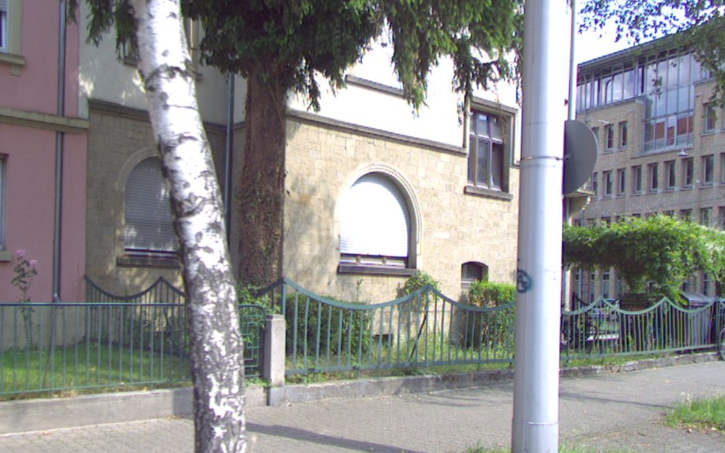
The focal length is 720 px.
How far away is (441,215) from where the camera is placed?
1636 centimetres

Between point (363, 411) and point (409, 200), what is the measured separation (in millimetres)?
8056

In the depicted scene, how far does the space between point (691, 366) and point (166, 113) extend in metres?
13.9

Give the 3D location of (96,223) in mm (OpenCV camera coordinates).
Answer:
(-4840, -71, 12829)

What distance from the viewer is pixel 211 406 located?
750 centimetres

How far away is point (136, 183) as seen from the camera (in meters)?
13.6

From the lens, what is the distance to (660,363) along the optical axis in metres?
14.6

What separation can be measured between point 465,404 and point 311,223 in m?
5.60

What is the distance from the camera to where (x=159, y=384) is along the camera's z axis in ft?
25.6

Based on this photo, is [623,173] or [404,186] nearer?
[404,186]

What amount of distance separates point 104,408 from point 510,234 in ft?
42.5

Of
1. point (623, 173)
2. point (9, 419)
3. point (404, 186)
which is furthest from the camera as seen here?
point (623, 173)

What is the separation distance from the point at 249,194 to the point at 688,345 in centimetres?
1135

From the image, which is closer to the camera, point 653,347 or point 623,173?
point 653,347

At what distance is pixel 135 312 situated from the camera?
13171mm

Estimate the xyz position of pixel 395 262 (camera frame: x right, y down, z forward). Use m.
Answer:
(0.68, 0.76, 15.67)

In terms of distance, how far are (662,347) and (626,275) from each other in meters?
5.66

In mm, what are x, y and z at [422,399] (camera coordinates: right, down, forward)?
(770, 2156, 9310)

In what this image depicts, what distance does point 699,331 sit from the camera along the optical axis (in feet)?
53.9

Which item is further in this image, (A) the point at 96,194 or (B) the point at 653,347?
(B) the point at 653,347

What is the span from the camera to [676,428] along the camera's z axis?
847 cm

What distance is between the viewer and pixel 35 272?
39.3 ft

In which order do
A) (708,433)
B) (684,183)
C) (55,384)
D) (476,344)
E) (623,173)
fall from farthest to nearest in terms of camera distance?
(623,173), (684,183), (476,344), (708,433), (55,384)
